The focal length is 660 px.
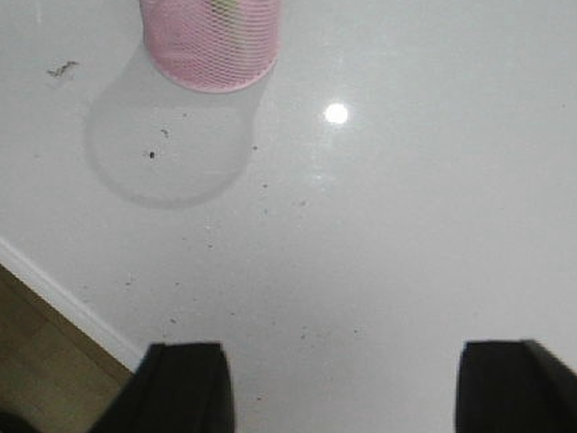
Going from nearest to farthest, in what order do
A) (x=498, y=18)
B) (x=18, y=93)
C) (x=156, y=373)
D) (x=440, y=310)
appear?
1. (x=156, y=373)
2. (x=440, y=310)
3. (x=18, y=93)
4. (x=498, y=18)

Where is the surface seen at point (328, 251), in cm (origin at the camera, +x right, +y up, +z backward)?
(2.2, -1.9, -36.0)

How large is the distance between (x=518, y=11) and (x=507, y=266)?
185 millimetres

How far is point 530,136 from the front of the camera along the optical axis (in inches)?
15.83

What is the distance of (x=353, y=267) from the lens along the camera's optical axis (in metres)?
0.36

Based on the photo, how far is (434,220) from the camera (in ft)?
1.23

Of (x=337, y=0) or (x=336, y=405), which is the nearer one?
(x=336, y=405)

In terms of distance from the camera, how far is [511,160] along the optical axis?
15.50 inches

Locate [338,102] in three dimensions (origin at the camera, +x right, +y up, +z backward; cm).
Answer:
(3.0, 6.9, -39.8)

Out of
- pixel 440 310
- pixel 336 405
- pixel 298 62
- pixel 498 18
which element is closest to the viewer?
pixel 336 405

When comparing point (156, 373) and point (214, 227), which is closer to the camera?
point (156, 373)

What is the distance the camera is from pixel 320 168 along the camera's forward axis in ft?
1.25

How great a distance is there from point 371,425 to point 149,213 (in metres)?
0.16

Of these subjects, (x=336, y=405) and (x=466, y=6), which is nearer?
(x=336, y=405)

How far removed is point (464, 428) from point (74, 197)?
0.29 m

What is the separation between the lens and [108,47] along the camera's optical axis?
1.303 feet

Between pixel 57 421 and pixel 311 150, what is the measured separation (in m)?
0.79

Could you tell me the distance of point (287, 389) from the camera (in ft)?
1.08

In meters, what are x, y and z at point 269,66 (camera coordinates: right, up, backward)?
(-0.012, 0.090, -0.398)

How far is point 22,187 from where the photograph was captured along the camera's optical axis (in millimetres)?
359

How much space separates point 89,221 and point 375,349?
0.16 m

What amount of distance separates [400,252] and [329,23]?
0.16m

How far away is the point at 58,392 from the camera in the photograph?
1019mm
